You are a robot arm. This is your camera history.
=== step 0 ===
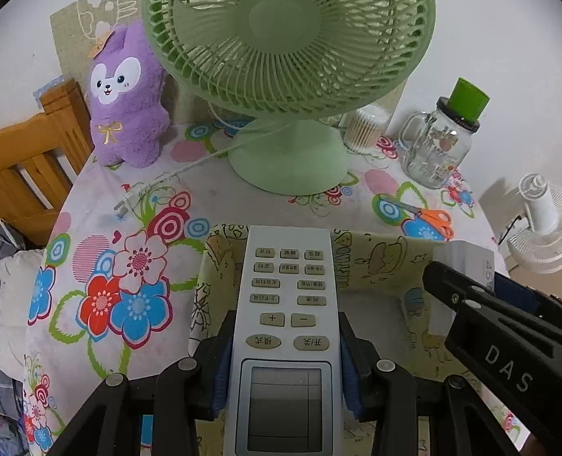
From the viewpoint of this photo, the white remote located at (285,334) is 9.2 centimeters away.
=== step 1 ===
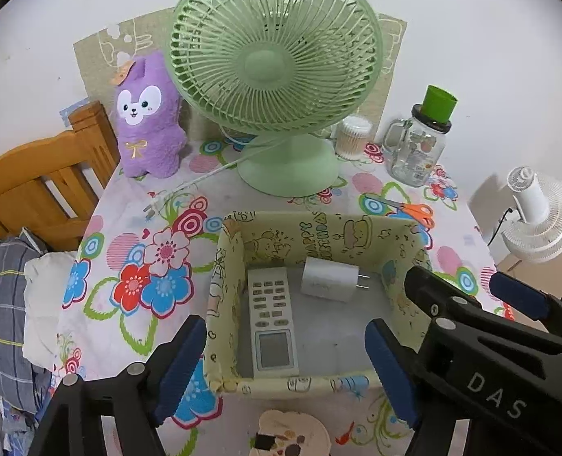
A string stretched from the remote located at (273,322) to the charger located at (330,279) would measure 7.2 centimeters.
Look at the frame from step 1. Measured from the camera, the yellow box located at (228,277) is 20.8 centimeters away.
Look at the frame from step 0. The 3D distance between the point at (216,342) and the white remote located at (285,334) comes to 2.7 centimeters.
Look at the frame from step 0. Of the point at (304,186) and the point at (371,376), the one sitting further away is the point at (304,186).
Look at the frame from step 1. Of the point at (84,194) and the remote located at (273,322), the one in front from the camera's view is the remote located at (273,322).
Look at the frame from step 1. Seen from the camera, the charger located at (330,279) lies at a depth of 24.3 centimeters.
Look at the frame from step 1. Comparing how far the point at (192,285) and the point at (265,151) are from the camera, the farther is the point at (265,151).
